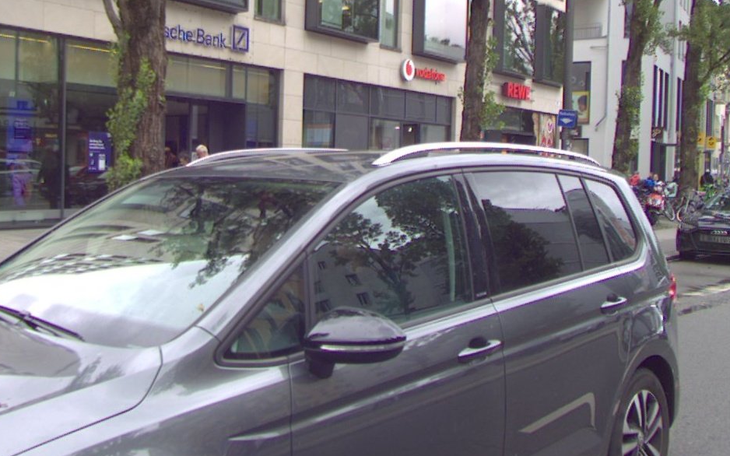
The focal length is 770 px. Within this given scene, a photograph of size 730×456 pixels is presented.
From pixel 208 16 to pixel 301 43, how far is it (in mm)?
3549

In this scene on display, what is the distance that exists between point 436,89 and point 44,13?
1549 cm

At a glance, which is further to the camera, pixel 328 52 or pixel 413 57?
pixel 413 57

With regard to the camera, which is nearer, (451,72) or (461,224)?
(461,224)

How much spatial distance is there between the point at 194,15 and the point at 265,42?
2549 millimetres

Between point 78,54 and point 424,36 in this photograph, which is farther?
point 424,36

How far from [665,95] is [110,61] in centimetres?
4616

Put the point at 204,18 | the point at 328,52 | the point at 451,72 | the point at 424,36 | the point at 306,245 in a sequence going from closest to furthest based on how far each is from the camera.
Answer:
the point at 306,245 < the point at 204,18 < the point at 328,52 < the point at 424,36 < the point at 451,72

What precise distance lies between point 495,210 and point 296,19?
19.0 m

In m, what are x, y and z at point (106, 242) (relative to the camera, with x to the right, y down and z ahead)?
(-1.13, 0.06, 3.26)

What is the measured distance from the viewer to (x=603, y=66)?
46.2 meters

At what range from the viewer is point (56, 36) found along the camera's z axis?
15302mm

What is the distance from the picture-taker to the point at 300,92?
21.3 metres

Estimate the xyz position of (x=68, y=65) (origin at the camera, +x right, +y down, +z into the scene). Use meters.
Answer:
(-6.59, -3.47, 16.32)

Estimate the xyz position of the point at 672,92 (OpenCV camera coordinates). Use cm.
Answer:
(1916, -839, 5248)

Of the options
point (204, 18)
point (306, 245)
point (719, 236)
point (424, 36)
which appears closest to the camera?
point (306, 245)

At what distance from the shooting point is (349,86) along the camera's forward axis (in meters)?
23.5

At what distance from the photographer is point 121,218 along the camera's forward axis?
133 inches

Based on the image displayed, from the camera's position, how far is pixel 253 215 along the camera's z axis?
12.8ft

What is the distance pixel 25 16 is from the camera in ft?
46.9

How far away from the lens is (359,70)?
23529mm

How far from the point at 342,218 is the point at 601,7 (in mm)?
47988

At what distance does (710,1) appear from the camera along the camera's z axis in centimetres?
2747
